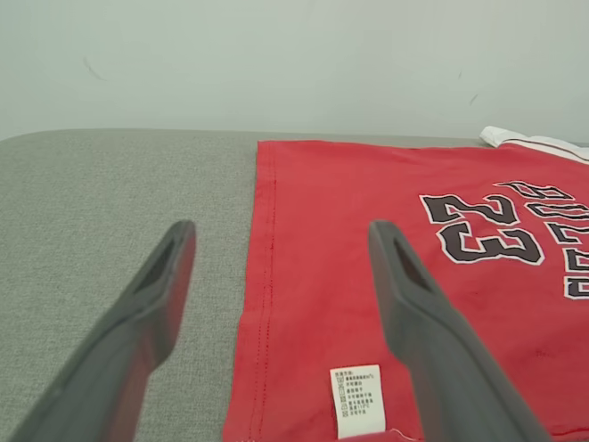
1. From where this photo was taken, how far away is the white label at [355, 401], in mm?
214 mm
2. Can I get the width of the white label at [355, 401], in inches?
1.0 in
